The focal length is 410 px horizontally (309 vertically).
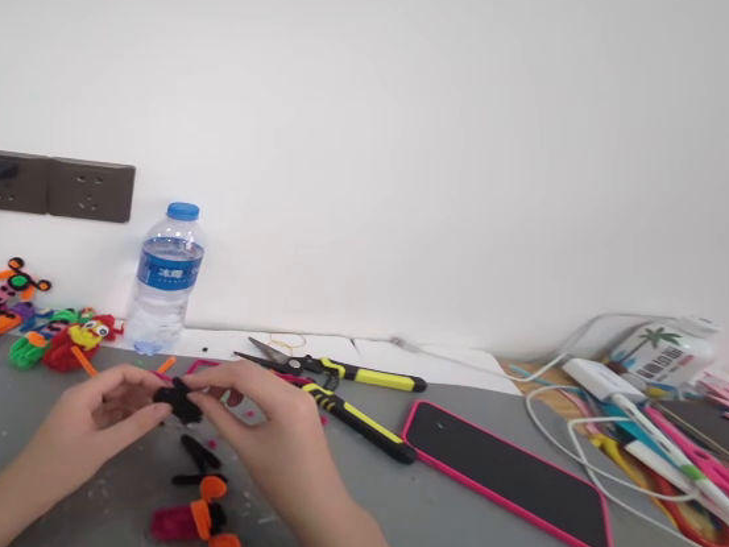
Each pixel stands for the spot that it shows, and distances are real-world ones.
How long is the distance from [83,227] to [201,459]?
0.973 ft

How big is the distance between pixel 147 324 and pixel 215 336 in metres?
0.100

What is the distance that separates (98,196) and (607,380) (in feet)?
2.147

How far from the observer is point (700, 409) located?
72.1cm

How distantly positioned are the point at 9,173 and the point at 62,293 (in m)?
0.213

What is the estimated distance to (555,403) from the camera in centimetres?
64.0

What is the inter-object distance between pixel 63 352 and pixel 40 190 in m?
0.216

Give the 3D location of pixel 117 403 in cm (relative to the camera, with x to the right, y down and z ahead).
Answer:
(-19.7, 14.8, 32.7)

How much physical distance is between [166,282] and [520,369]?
48.3 centimetres

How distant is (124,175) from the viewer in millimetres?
334

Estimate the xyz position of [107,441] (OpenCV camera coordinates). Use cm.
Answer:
(-17.0, 15.6, 27.5)

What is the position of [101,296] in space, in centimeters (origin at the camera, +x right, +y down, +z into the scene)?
(-30.2, 4.9, 44.0)

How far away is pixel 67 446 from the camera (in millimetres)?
261

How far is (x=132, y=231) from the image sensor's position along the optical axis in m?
0.392

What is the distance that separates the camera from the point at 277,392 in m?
0.301

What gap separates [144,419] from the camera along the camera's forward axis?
293 millimetres

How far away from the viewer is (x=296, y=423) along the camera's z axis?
0.297 metres

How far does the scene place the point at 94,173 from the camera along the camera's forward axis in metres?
0.321
